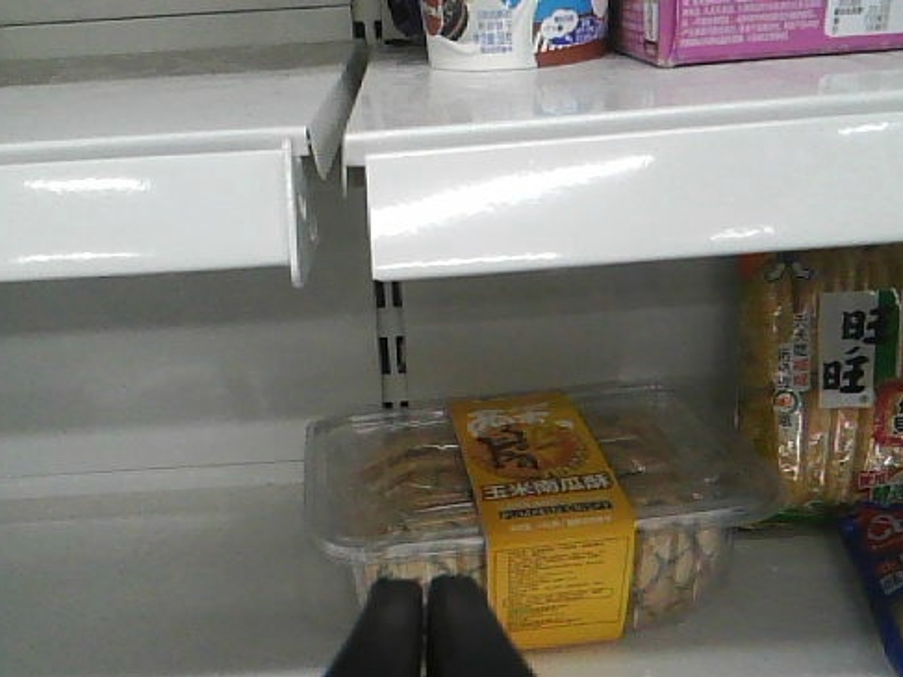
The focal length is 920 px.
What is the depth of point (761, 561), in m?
0.547
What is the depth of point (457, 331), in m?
0.617
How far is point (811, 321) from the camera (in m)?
0.546
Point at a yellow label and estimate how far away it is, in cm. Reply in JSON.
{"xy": [557, 510], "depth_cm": 44.0}
